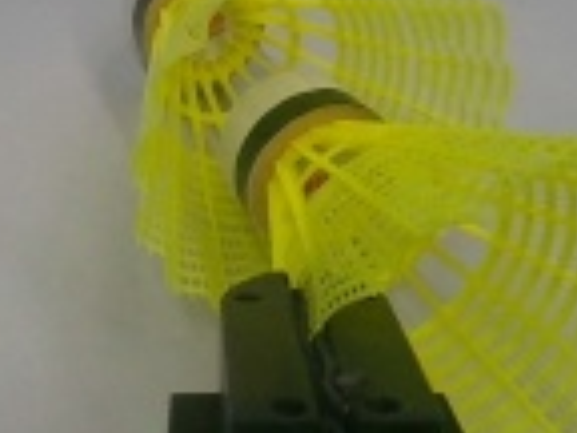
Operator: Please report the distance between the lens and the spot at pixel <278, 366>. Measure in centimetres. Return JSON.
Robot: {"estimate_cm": 8.4}
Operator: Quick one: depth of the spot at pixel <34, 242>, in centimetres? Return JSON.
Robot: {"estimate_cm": 15.6}
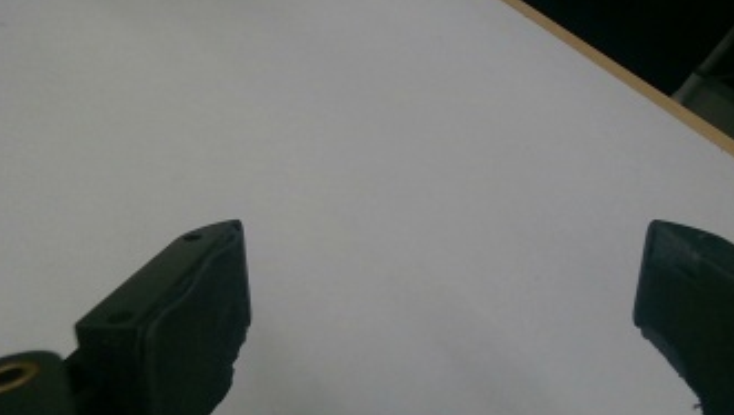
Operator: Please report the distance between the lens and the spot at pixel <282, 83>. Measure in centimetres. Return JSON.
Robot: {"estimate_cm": 25.2}
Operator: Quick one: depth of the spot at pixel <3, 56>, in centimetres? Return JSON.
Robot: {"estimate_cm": 21.2}
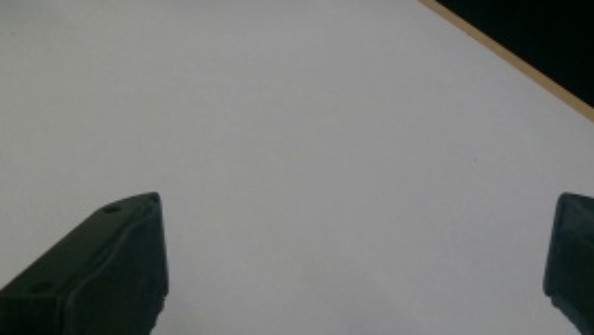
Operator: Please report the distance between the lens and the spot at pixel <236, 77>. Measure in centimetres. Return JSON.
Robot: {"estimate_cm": 27.0}
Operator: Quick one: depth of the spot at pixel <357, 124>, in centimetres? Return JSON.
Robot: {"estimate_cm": 27.3}
